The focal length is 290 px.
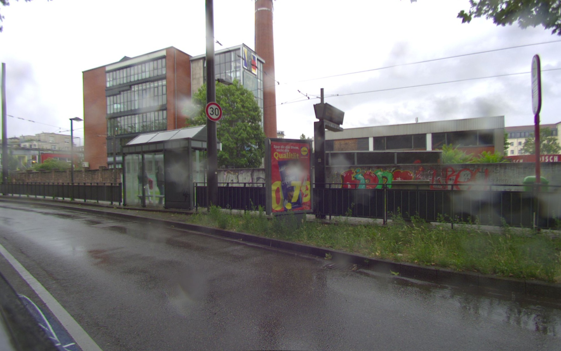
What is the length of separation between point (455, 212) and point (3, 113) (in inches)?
1189

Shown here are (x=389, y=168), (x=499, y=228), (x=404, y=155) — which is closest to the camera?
(x=499, y=228)

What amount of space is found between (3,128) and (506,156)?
35.5 m

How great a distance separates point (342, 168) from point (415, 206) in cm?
1050

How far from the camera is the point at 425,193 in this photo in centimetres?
672

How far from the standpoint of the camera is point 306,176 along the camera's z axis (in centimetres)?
755

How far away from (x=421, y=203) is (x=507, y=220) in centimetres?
160

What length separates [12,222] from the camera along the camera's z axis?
1039cm

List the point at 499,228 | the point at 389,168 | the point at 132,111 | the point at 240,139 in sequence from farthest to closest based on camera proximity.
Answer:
the point at 132,111
the point at 240,139
the point at 389,168
the point at 499,228

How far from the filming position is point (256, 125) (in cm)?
3257

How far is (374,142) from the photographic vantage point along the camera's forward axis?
22829 mm

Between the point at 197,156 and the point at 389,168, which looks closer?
the point at 197,156

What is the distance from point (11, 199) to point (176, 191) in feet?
59.5

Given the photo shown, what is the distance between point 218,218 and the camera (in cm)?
819

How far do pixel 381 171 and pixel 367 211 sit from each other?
32.5ft

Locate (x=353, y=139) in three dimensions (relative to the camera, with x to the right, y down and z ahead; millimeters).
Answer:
(6253, -2765, 23585)

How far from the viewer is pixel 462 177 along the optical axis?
1540cm

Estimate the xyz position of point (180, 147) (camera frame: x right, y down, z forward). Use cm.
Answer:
(-354, -97, 1073)

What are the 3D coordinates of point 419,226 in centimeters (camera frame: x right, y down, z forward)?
(331, 117, 674)

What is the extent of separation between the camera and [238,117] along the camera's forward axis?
107 feet

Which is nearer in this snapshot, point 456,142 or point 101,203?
point 101,203

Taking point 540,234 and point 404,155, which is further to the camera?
point 404,155

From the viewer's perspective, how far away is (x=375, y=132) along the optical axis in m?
22.8
